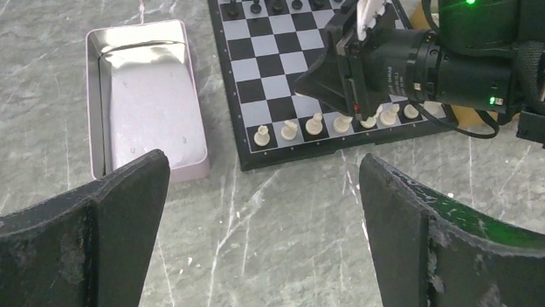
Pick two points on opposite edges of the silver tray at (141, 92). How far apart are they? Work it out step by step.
Real size: about 12.3 cm
Edges: (88, 111), (197, 97)
Size in pixels = sqrt((197 - 88)^2 + (111 - 97)^2) = 110 px
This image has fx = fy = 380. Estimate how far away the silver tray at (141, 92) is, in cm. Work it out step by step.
Depth = focal length * real size / size in pixels = 380 * 12.3 / 110 = 42.5 cm
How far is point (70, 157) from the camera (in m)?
0.423
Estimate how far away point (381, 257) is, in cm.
11.6
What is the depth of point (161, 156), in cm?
14.0
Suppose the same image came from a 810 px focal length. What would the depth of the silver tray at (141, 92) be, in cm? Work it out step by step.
Depth = focal length * real size / size in pixels = 810 * 12.3 / 110 = 90.6 cm
